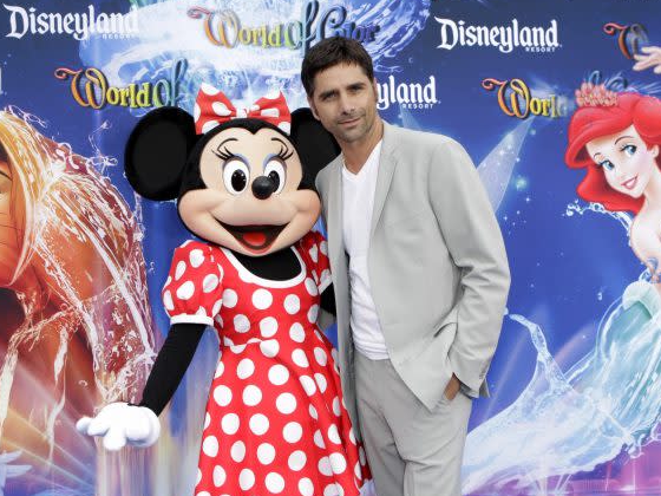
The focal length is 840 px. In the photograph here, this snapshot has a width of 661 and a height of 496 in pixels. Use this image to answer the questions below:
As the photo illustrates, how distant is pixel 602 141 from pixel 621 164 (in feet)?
0.39

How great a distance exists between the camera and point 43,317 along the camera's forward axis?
314 centimetres

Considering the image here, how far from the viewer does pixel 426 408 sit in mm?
2103

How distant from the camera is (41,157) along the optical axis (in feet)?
10.3

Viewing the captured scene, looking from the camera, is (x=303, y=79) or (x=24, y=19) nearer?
(x=303, y=79)

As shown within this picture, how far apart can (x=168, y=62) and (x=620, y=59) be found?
1779 mm

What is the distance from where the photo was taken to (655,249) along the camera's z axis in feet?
11.1

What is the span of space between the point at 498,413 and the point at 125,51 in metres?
2.00

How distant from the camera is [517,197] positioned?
10.9 feet

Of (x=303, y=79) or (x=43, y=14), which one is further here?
(x=43, y=14)

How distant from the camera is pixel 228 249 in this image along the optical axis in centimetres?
226

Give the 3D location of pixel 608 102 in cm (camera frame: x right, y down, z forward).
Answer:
(110, -58, 336)

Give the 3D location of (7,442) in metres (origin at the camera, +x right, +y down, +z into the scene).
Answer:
(-1.20, 0.72, 3.12)

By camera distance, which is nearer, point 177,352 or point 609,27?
point 177,352

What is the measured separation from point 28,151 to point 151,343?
33.6 inches

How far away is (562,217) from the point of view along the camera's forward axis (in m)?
3.35

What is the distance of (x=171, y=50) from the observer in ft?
10.5

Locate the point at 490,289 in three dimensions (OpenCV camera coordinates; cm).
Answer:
(39, 10, 206)

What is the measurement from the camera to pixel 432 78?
130 inches

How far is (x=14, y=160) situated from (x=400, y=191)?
5.63 feet

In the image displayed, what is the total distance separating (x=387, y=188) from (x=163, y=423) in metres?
1.57
